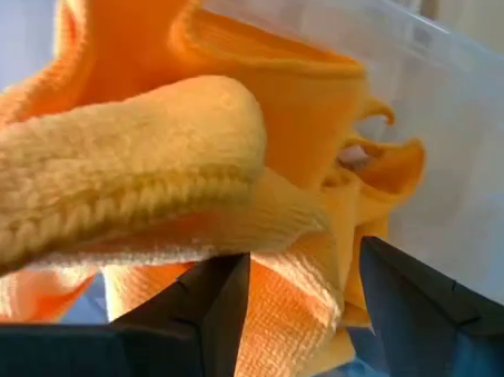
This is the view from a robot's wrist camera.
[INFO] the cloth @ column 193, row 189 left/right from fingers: 0.03 metres to the left
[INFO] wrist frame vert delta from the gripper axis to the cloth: 0.03 metres up
